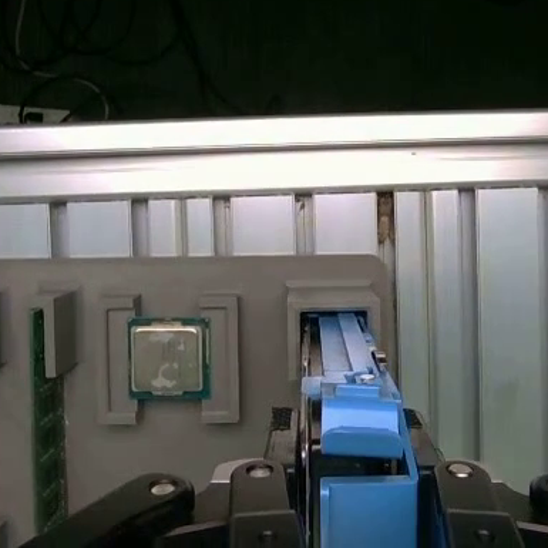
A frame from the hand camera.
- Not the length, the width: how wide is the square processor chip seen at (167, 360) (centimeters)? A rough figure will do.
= 4
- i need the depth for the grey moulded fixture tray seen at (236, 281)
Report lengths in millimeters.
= 262
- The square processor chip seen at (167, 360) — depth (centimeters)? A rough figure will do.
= 25
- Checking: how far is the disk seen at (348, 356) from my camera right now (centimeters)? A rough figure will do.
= 17
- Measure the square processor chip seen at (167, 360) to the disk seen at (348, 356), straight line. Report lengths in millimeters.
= 112
